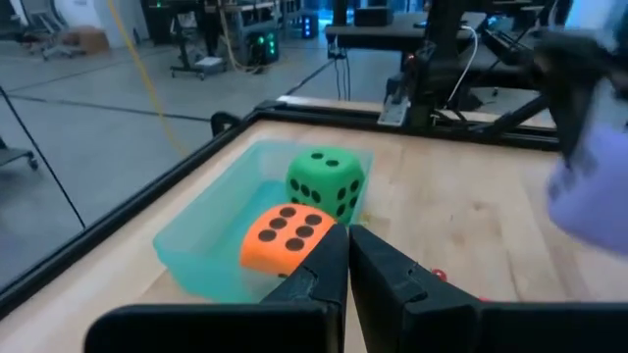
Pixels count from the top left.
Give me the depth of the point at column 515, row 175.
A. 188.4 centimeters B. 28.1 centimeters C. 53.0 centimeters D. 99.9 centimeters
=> C
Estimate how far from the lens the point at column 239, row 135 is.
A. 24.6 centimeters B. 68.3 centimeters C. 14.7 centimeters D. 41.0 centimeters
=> B
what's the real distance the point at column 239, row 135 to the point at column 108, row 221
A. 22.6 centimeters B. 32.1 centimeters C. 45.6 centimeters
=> B
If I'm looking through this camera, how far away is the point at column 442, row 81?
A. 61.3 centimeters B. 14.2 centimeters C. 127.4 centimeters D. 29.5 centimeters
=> A
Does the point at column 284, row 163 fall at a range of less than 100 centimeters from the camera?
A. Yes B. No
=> A
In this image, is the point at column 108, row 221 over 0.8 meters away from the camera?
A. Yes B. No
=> B
